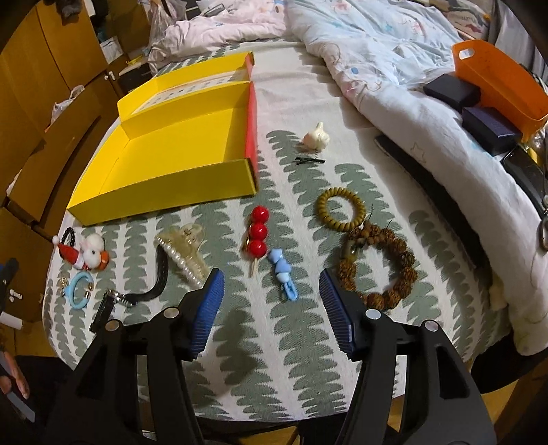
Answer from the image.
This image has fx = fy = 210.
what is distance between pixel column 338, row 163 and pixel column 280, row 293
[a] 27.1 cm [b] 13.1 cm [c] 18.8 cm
c
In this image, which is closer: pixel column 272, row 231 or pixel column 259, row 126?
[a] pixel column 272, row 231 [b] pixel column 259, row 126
a
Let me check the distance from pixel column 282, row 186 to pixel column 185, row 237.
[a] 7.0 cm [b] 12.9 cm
b
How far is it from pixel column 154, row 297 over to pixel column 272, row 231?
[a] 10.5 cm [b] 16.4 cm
b
